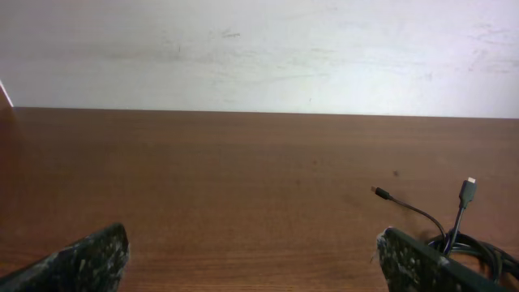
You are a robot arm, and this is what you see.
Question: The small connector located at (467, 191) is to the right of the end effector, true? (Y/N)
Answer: Y

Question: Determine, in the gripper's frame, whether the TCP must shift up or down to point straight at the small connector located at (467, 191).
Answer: down

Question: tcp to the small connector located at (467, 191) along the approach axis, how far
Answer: 17.6 cm

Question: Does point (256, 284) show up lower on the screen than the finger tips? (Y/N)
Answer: Y

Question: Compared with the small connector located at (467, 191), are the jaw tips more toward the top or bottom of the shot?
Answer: bottom

